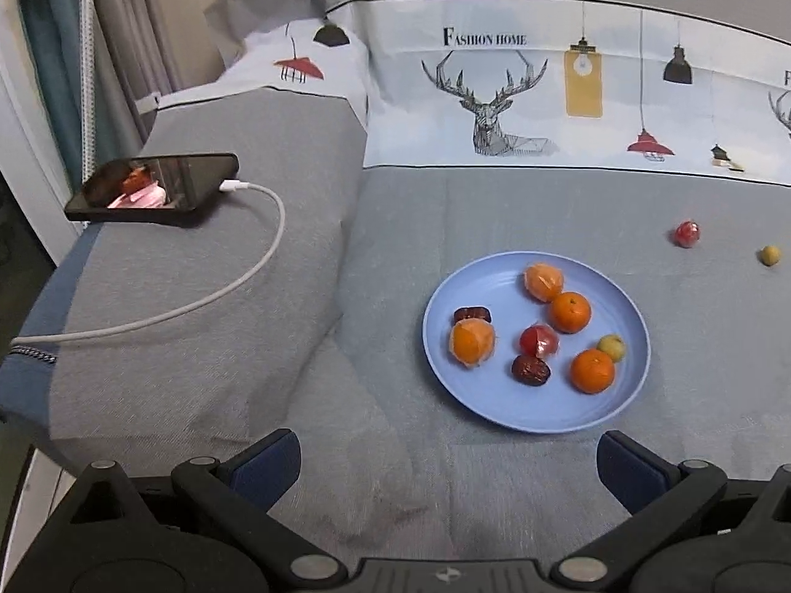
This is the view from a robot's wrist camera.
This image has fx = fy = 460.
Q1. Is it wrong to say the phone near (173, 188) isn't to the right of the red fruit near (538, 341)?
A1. No

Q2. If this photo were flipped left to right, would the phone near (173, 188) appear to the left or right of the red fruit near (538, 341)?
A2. Right

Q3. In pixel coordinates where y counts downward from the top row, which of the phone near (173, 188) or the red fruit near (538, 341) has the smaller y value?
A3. The phone

